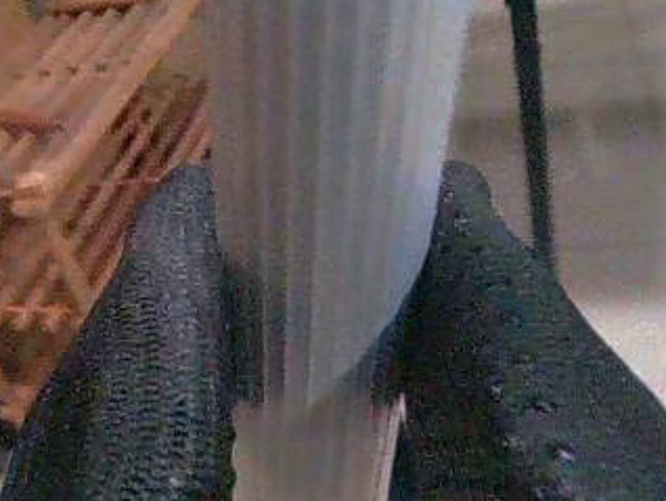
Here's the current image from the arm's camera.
What's nearer the camera in this picture, the point at (424, 13) or the point at (91, 40)?
The point at (424, 13) is closest.
What's nearer the camera in this picture, the point at (545, 277) or the point at (24, 309)?
The point at (545, 277) is closest.
What's nearer the camera in this picture, the point at (229, 15) or the point at (38, 315)?
The point at (229, 15) is closest.
Estimate how far from the lens the point at (428, 172) is.
About 2.9 inches.
Say how far the point at (38, 315) is from the point at (424, 13).
Looks like 41.1 inches.
